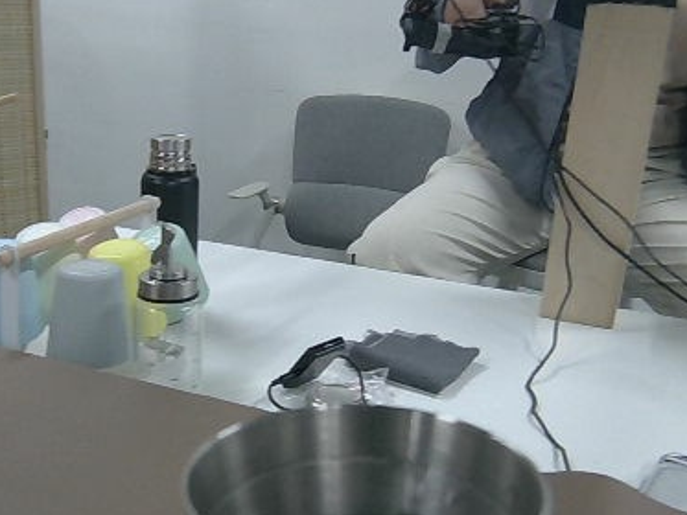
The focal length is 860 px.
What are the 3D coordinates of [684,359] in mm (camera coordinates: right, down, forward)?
(402, 122, 1041)

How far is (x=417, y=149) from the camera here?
7.592ft

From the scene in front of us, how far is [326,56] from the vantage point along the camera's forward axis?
97.05 inches

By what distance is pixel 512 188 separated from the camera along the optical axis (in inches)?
57.81

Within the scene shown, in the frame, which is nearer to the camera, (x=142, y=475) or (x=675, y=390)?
(x=142, y=475)

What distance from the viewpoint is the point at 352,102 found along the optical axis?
2341 millimetres

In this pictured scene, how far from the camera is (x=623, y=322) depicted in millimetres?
1150

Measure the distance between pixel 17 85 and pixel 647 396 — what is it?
150.3 centimetres

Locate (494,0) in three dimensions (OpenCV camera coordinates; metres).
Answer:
(0.237, -0.406, 1.394)

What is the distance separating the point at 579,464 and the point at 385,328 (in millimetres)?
342

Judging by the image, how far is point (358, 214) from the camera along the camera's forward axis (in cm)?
234.5

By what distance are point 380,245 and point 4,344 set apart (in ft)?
2.332

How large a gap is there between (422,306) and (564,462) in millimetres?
404

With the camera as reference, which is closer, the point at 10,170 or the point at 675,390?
the point at 675,390

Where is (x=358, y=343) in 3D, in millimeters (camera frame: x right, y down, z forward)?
(16, 95, 945)

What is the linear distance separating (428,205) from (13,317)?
2.640 feet

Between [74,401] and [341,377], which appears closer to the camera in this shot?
[74,401]

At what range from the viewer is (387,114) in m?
2.315

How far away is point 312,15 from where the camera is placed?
96.41 inches

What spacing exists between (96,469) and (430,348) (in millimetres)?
517

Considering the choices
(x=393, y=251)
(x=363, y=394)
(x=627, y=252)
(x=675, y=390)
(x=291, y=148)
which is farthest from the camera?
(x=291, y=148)

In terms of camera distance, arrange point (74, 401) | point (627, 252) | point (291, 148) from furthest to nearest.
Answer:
point (291, 148), point (627, 252), point (74, 401)

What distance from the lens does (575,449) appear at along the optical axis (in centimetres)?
81.4
